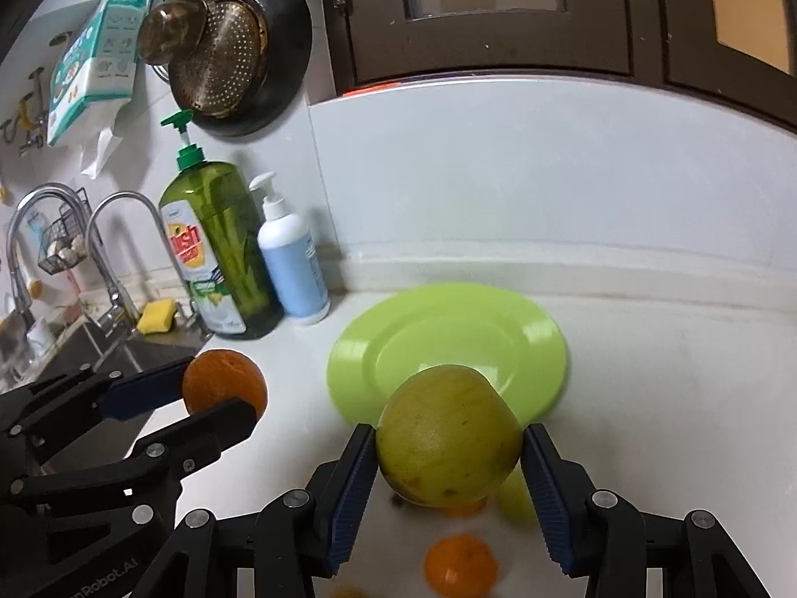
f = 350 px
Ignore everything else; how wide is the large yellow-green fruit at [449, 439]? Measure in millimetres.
Approx. 45 mm.
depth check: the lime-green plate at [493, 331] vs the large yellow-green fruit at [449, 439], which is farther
The lime-green plate.
